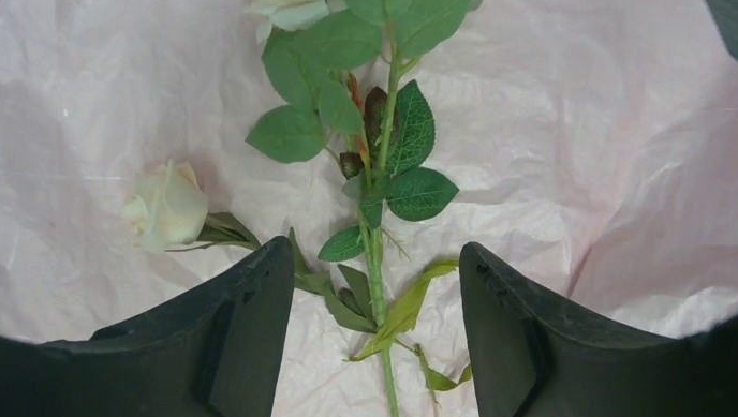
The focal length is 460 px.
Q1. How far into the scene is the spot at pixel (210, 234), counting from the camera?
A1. 24.2 cm

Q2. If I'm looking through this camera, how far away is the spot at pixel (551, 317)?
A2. 8.2 cm

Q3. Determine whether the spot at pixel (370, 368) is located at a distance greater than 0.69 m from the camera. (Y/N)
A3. N

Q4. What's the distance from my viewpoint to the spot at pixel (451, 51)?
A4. 25.8 cm

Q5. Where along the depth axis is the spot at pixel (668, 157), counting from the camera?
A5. 28.8 cm

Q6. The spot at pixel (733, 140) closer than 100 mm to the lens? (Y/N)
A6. N

